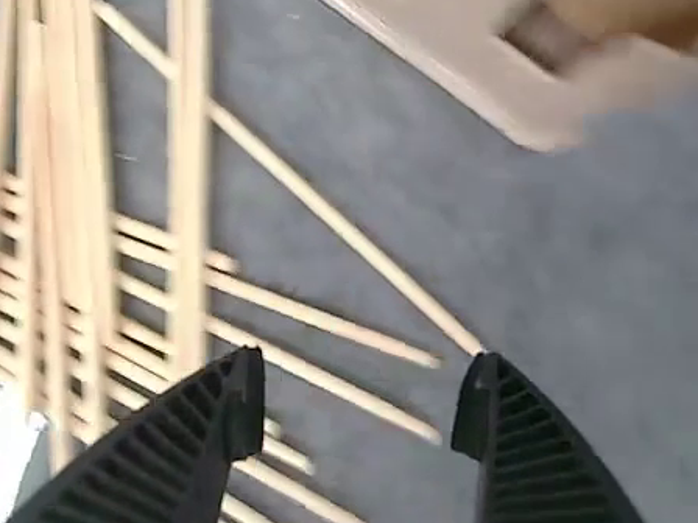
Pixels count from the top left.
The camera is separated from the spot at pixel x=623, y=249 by 27 centimeters.
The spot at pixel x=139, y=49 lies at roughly 25 centimeters from the camera.
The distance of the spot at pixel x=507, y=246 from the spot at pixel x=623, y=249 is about 4 centimeters.
